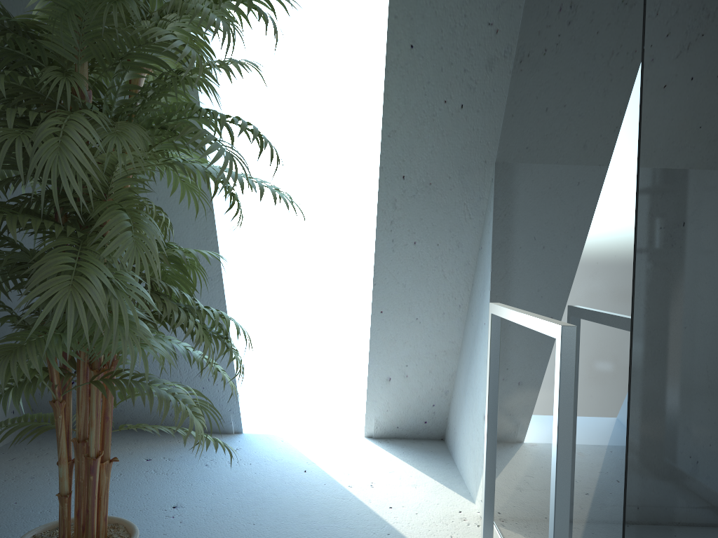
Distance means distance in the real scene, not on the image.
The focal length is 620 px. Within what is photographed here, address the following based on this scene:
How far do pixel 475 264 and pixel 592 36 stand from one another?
137 centimetres

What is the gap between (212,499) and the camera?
247 centimetres

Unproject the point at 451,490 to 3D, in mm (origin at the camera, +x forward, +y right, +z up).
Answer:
(2656, 397, -948)

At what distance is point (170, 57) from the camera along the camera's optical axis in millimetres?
1412

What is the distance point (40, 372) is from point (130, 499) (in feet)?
4.43

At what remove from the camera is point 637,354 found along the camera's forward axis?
2.39 m

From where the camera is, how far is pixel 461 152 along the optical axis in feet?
7.74

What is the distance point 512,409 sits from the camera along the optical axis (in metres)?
2.00

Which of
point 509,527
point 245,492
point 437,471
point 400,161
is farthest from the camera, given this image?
point 437,471

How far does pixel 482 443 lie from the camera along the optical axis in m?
2.42

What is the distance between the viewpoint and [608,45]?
1.32m

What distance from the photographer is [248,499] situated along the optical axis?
249cm

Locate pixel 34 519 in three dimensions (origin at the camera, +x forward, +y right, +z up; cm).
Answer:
(223, -117, -90)

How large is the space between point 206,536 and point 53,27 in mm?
1657

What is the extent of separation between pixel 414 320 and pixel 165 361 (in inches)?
49.1

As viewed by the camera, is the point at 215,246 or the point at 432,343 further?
the point at 432,343

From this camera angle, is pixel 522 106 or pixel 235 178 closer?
pixel 235 178

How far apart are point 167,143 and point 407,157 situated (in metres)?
1.07

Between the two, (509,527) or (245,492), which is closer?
(509,527)

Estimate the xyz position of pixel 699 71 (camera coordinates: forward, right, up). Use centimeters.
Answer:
(216, 118, 69)

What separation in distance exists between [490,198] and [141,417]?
2186 millimetres

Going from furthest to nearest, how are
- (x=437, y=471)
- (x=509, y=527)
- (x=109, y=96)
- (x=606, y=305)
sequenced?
(x=437, y=471) > (x=509, y=527) > (x=109, y=96) > (x=606, y=305)

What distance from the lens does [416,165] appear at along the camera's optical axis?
2.39 meters
